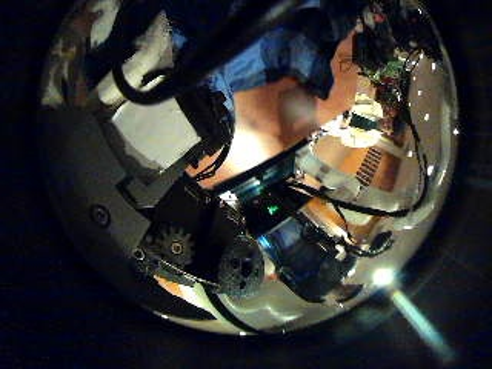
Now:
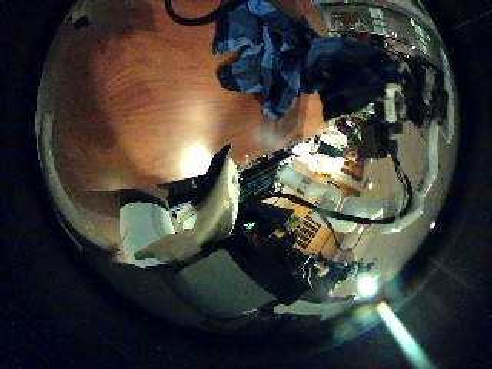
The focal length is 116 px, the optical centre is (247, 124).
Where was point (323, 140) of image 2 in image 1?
[355, 112]
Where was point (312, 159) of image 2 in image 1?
[346, 133]
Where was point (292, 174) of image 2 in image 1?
[311, 162]
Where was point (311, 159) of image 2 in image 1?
[344, 133]
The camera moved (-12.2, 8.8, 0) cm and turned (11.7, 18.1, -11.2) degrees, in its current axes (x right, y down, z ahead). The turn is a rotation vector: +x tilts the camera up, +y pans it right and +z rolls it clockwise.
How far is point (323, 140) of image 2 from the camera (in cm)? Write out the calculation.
Match in image 1: (355, 112)
Lens distortion: too large to triangulate
Depth ≈ 113.6 cm
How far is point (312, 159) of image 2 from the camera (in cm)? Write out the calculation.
Match in image 1: (346, 133)
Lens distortion: too large to triangulate
Depth ≈ 114.7 cm
